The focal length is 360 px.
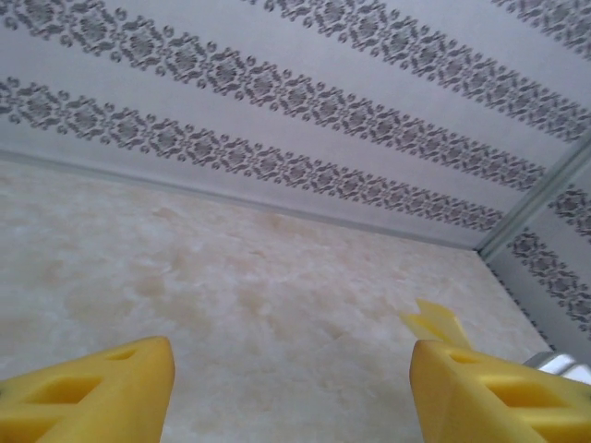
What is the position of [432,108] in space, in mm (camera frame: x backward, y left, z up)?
(-661, -262, 212)

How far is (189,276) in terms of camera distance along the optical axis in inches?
19.43

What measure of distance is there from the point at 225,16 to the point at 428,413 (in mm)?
545

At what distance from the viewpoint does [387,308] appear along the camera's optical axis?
60.6 centimetres

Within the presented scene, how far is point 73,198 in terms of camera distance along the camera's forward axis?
0.513 meters

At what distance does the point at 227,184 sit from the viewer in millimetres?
668

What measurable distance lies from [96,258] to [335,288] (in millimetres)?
352

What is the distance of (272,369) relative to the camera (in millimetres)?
437

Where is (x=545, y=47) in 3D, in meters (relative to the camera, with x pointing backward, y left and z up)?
(-0.625, -0.445, 0.308)

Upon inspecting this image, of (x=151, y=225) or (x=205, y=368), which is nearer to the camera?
(x=205, y=368)

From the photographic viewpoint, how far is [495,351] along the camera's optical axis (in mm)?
636

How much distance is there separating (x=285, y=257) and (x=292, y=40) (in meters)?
0.334

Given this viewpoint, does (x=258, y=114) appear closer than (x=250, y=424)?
No

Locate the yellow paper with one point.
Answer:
[434, 323]

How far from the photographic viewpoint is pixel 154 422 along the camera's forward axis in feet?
0.273

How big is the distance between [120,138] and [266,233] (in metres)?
0.281

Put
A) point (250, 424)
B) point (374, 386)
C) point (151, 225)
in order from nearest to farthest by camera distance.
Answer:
1. point (250, 424)
2. point (374, 386)
3. point (151, 225)

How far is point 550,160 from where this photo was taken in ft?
2.634
